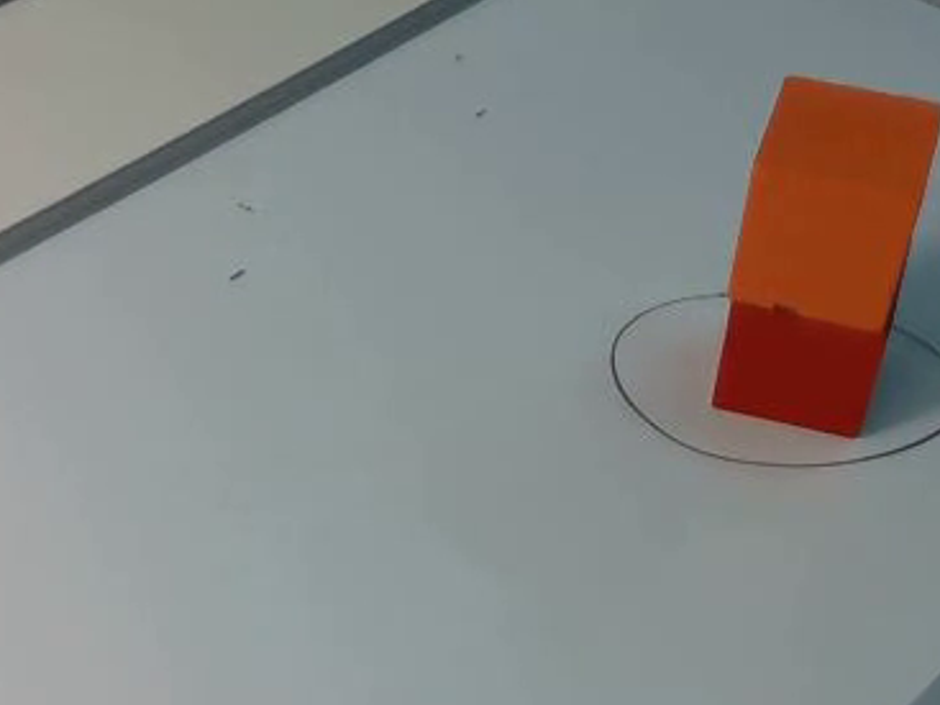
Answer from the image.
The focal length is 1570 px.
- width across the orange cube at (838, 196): 1.9in.
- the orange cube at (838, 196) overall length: 4.3in.
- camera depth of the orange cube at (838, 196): 18.2in.
